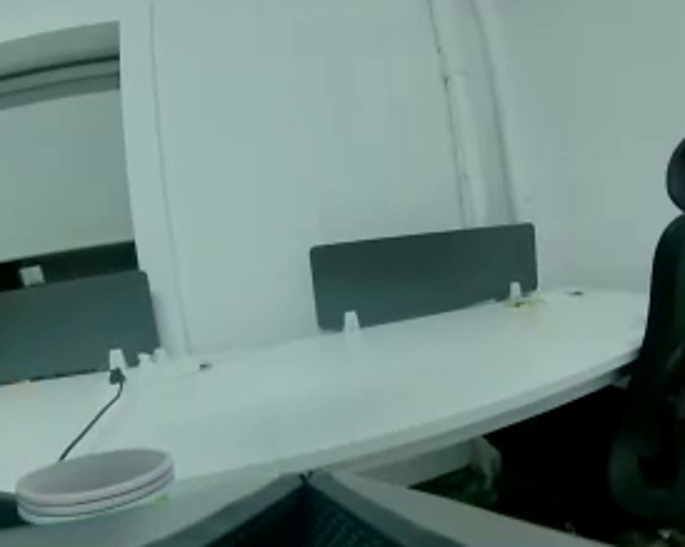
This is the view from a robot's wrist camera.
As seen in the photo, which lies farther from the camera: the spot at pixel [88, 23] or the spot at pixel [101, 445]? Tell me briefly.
The spot at pixel [88, 23], it's more distant.
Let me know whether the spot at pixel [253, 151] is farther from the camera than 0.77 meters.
yep
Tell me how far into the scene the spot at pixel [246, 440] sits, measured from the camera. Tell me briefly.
Depth: 0.477 meters.
